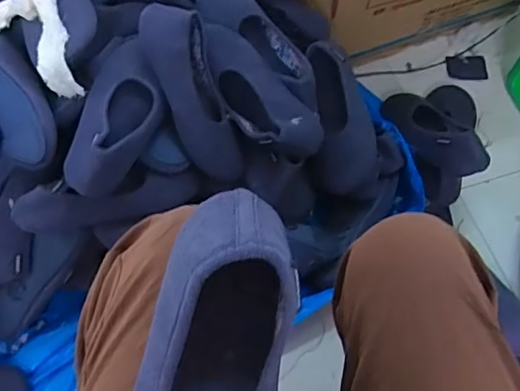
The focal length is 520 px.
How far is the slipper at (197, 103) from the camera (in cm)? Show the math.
Edges: (162, 5), (216, 179)
True size across the view ≈ 25.5 cm
Apparent size = √((216 - 162)² + (179 - 5)²) = 182 px
Distance = focal length × true size / apparent size = 520 × 25.5 / 182 = 72.9 cm
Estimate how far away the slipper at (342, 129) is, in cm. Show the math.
Edges: (336, 45), (342, 196)
True size across the view ≈ 23.9 cm
Apparent size = √((342 - 336)² + (196 - 45)²) = 151 px
Distance = focal length × true size / apparent size = 520 × 23.9 / 151 = 82.3 cm
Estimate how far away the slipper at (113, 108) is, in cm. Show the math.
Edges: (140, 47), (67, 184)
True size across the view ≈ 20.6 cm
Apparent size = √((140 - 67)² + (184 - 47)²) = 155 px
Distance = focal length × true size / apparent size = 520 × 20.6 / 155 = 69.1 cm
